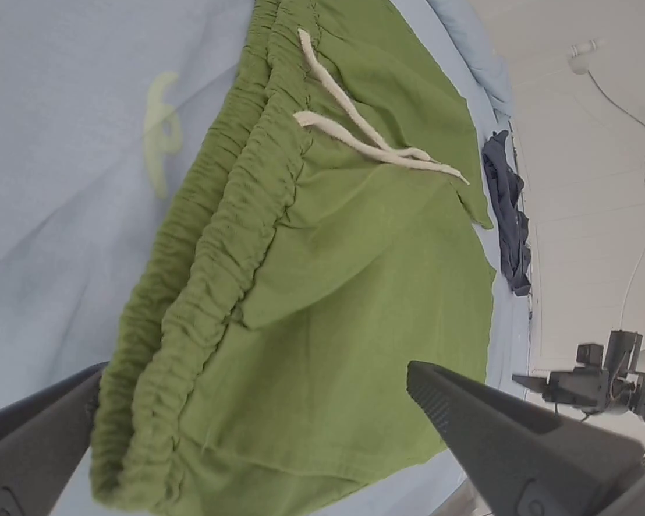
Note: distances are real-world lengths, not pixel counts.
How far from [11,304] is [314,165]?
0.139 meters

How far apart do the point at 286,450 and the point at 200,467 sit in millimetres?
37

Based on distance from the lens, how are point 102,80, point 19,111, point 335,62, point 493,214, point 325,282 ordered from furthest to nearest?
1. point 493,214
2. point 335,62
3. point 325,282
4. point 102,80
5. point 19,111

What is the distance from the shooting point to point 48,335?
2.91 inches

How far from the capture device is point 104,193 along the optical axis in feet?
0.293

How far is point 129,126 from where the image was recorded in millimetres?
96

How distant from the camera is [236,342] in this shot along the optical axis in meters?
0.114

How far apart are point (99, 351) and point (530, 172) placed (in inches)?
56.73

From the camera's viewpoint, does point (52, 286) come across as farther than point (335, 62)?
No

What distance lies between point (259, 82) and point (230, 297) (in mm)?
104

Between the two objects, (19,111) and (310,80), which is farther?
(310,80)

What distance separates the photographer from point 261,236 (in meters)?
0.118

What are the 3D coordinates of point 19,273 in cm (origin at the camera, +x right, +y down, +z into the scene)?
(-9.5, 0.9, 6.7)

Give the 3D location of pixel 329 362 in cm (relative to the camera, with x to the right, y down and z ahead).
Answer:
(0.4, 5.0, 14.5)

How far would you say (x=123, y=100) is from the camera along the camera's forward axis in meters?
0.093

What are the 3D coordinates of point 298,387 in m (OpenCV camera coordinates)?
(-0.009, 0.058, 0.131)

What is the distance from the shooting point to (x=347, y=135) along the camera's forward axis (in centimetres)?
16.7

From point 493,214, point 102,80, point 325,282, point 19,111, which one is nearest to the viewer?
point 19,111

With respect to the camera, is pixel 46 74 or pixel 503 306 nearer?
pixel 46 74

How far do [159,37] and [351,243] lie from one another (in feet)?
0.451

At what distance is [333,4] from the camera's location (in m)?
0.192

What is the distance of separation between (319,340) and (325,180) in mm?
78

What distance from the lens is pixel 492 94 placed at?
82.5 cm
